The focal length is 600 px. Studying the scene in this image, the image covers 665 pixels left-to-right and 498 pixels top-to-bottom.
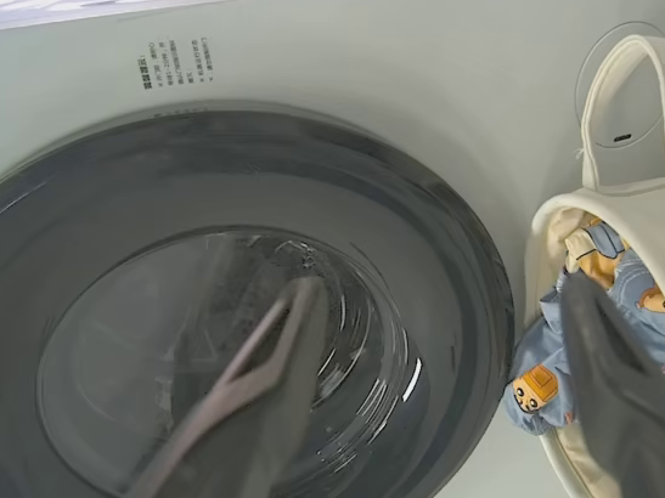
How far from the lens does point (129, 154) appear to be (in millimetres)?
398

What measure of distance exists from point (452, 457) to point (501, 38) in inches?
15.62

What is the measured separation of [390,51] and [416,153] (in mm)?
84

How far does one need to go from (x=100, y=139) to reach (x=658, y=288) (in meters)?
0.362

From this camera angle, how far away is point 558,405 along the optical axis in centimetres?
51.6

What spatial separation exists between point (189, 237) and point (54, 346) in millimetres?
138

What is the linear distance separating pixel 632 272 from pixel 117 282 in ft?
1.252

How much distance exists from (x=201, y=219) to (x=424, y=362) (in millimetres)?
238

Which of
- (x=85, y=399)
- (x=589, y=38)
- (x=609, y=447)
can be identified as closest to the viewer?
(x=609, y=447)

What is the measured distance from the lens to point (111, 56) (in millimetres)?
411

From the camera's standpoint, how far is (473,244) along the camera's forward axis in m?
0.477

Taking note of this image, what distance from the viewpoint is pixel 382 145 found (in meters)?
0.422

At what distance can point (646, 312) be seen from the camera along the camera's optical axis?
1.209 feet

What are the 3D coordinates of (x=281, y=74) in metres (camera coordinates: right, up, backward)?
(-0.036, 0.124, -0.433)

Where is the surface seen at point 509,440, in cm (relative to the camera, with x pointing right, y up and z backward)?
(19.2, -20.8, -64.3)

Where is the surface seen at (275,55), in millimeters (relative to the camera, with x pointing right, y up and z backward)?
(-40, 136, -426)

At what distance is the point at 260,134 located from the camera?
40.4 centimetres

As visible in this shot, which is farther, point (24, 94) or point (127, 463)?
point (127, 463)

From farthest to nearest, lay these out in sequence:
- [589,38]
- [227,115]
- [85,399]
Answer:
[85,399], [589,38], [227,115]

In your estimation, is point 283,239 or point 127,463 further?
point 127,463

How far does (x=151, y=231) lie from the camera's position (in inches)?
17.78

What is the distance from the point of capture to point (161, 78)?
42.2 cm

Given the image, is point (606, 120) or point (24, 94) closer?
point (24, 94)
